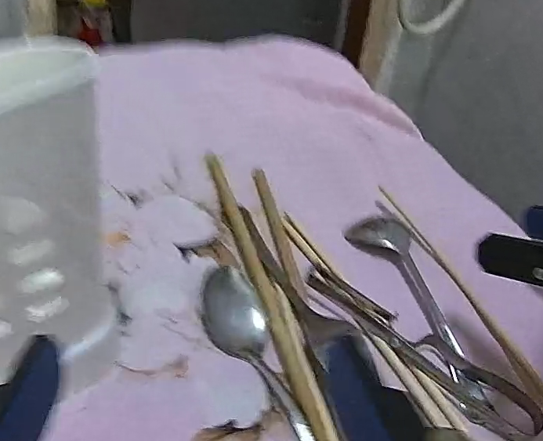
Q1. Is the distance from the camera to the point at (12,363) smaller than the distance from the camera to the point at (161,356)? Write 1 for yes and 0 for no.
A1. 1

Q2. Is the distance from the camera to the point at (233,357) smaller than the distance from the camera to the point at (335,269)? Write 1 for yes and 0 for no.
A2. 1

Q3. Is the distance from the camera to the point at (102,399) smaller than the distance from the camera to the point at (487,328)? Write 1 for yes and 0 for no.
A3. 1

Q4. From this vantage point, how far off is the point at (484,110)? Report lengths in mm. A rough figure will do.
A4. 925 mm

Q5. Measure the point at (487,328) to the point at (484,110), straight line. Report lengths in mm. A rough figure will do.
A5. 801 mm

